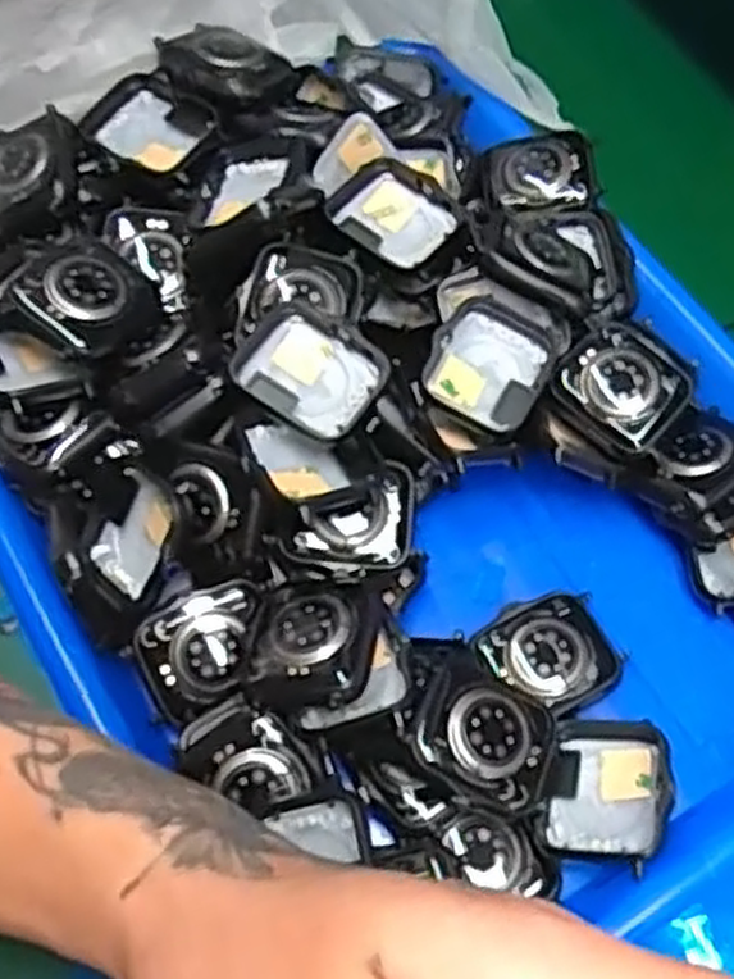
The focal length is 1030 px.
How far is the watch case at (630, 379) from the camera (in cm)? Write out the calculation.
Opposite edges: (573, 346), (667, 427)
Actual span ~ 4.1 cm
Span in pixels = sqrt((667 - 573)**2 + (427 - 346)**2) = 124 px
Depth = focal length * actual span / span in pixels = 1030 * 4.1 / 124 = 34.1 cm
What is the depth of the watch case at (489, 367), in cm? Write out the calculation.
Opposite edges: (434, 334), (540, 393)
Actual span ~ 4.0 cm
Span in pixels = sqrt((540 - 434)**2 + (393 - 334)**2) = 121 px
Depth = focal length * actual span / span in pixels = 1030 * 4.0 / 121 = 34.0 cm
